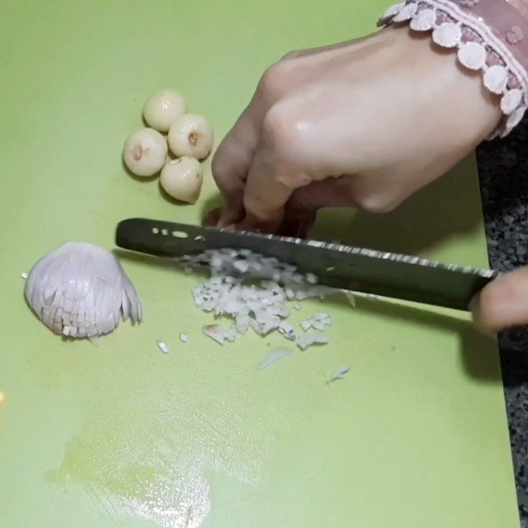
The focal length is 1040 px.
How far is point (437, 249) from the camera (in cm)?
54.1
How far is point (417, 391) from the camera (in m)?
0.509
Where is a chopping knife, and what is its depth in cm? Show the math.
Location: (319, 261)
Opposite edges: (118, 226), (482, 287)
Span in pixels = sqrt((482 - 118)^2 + (287 - 226)^2) = 369 px
True span ≈ 17.6 cm
Distance = focal length * true span / span in pixels = 1040 * 17.6 / 369 = 49.6 cm
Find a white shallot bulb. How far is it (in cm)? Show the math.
Location: (81, 291)
Opposite edges: (28, 278), (140, 307)
Span in pixels = sqrt((140 - 28)^2 + (307 - 278)^2) = 116 px
True span ≈ 5.5 cm
Distance = focal length * true span / span in pixels = 1040 * 5.5 / 116 = 49.3 cm
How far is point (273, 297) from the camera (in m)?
0.515
